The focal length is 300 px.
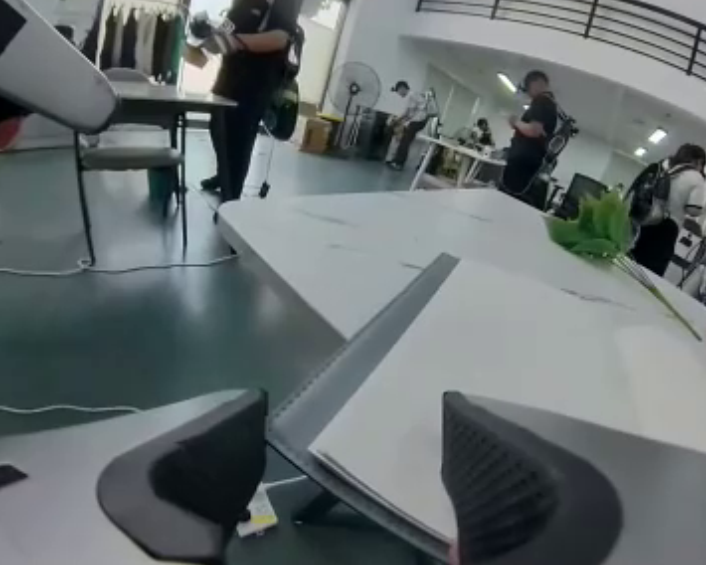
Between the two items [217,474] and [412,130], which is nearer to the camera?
[217,474]

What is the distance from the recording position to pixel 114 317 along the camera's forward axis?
0.991 meters

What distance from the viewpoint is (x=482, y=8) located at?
3.319 metres

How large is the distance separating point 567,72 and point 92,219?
5.525 meters

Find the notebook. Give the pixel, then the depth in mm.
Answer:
(547, 349), 173 mm

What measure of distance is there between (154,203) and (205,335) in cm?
122.5

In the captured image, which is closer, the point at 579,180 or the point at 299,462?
the point at 299,462

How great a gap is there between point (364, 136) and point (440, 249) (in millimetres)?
4782

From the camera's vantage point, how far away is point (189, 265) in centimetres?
137.3

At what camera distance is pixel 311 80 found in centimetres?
413.3

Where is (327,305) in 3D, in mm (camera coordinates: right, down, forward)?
(-14, 13, 165)

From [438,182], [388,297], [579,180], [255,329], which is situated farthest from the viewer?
[579,180]

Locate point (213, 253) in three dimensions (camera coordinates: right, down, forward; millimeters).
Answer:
(-738, -141, 1507)

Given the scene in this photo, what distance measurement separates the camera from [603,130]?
3.761 m

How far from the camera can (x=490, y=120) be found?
494.7cm

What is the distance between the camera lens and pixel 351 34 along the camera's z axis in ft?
12.059

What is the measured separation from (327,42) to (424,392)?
5.360 metres

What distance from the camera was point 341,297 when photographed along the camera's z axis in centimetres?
17.4
